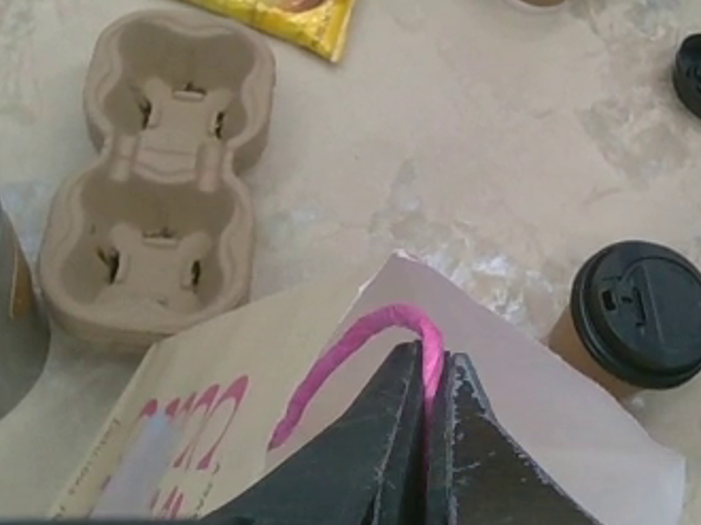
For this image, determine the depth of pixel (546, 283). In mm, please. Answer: 564
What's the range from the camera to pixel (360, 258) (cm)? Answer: 55.2
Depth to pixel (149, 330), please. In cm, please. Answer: 43.3
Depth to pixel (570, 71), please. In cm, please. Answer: 65.4
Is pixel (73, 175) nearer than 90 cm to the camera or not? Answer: yes
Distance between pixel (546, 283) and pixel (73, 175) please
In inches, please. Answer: 12.0
